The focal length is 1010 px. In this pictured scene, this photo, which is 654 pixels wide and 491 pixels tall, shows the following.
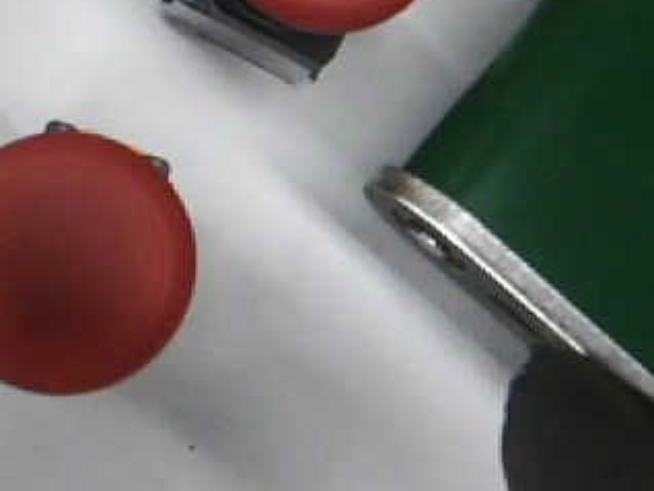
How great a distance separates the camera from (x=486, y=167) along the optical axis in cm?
16.1

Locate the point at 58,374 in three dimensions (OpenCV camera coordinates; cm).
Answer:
(-3.8, 1.9, 14.3)

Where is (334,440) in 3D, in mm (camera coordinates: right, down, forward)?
(1, 43, 229)

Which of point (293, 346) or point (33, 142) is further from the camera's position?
point (293, 346)

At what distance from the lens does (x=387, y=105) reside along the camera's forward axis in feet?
0.749

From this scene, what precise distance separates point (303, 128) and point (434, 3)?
4.1 cm

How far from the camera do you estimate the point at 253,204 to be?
0.223 metres

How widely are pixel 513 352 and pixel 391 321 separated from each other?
0.096 ft

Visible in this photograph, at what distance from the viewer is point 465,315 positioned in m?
0.235

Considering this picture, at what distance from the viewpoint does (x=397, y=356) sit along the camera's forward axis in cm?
23.2

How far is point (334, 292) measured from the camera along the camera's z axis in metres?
0.228

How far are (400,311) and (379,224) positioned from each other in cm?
2.0

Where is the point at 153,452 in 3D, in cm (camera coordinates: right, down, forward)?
(-3.8, 4.5, 22.1)

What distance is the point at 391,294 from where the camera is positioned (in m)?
0.231

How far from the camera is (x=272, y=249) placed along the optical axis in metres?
0.225

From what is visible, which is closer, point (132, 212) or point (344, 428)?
point (132, 212)

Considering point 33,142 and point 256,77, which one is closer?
point 33,142

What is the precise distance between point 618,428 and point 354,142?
0.439 ft

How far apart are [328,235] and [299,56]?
47mm

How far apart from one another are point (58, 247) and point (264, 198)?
0.086 metres

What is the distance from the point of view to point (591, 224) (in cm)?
16.5
